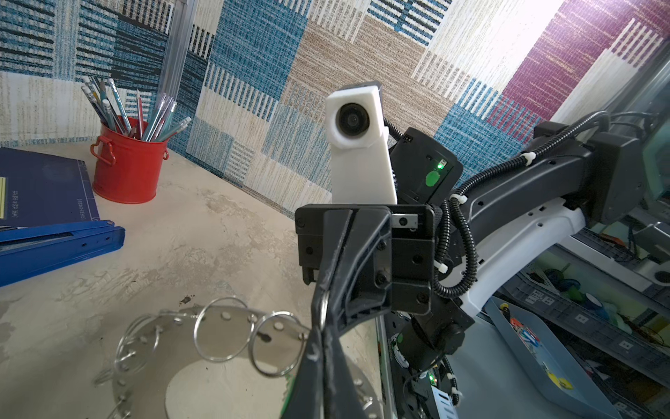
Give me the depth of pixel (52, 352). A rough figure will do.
22 centimeters
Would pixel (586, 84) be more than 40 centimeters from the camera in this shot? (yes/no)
yes
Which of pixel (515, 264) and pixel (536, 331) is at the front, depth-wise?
pixel (515, 264)
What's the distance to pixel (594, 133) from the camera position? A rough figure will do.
30 centimeters
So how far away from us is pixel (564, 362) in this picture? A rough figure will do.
65 centimeters
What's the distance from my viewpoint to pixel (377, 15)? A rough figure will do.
54 centimeters
